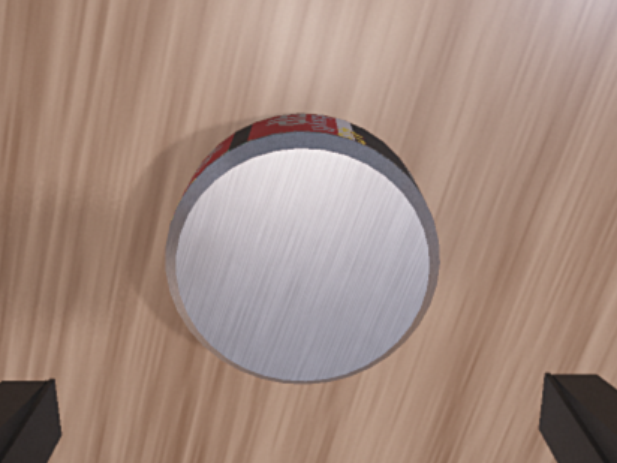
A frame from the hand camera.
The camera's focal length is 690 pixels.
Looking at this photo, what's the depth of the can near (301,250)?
Approx. 20.7 centimeters.
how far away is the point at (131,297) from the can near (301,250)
Approx. 7.9 centimeters.
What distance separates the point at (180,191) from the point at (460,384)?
Approx. 12.9 centimeters.
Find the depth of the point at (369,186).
Approx. 20.0 centimeters.
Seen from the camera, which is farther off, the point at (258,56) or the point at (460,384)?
The point at (460,384).
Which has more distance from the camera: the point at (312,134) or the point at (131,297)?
The point at (131,297).
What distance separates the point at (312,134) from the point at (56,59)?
Approx. 9.0 centimeters.
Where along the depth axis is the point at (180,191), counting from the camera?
Approx. 23.7 centimeters.
